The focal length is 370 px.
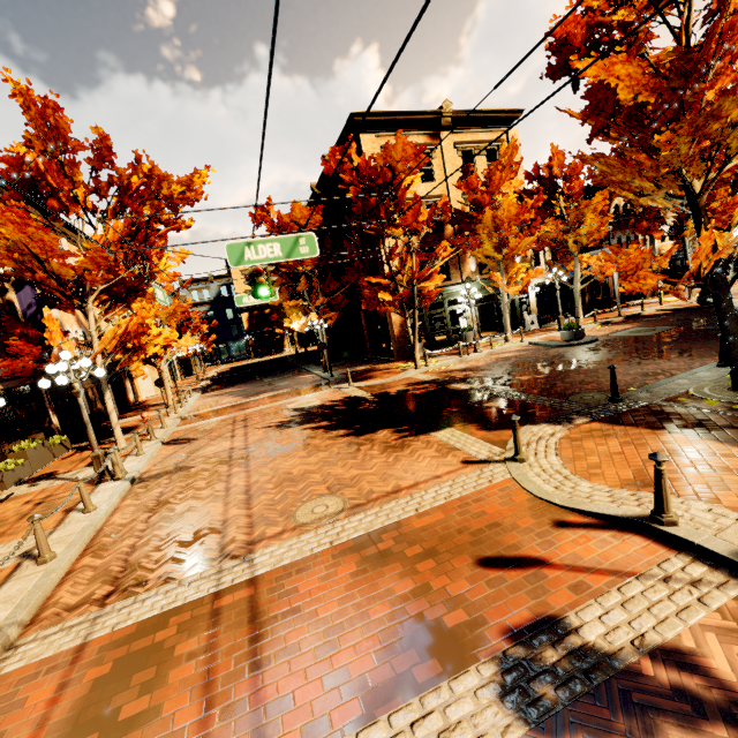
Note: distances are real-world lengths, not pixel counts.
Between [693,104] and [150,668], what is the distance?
12238 mm

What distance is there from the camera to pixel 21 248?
10.9 meters

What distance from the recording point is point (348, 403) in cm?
1459

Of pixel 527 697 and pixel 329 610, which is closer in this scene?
pixel 527 697

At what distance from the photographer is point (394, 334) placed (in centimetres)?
2233

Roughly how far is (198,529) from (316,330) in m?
17.7

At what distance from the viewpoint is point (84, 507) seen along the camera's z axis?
27.0 feet

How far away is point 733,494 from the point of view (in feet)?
15.4

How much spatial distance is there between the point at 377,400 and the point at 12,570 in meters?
10.3

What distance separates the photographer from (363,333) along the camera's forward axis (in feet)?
95.2

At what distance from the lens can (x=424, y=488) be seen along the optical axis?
6.64m

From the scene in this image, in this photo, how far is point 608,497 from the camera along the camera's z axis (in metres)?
5.20

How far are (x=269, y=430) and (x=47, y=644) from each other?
830cm

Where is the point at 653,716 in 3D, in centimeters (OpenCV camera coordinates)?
(206, 252, 268)

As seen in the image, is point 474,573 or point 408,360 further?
point 408,360

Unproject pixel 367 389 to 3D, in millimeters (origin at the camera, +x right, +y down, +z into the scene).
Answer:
(-78, 907, 16578)

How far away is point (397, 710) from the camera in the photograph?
3039 mm

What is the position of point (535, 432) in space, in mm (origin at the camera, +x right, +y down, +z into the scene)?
(3616, 1389, 8008)

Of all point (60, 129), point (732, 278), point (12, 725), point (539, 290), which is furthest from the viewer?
point (539, 290)

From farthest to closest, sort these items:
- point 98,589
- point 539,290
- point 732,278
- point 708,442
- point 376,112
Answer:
point 539,290 > point 376,112 > point 732,278 > point 708,442 > point 98,589

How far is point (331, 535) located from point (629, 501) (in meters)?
4.24

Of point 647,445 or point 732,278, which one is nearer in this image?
point 647,445

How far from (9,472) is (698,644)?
16.3 meters
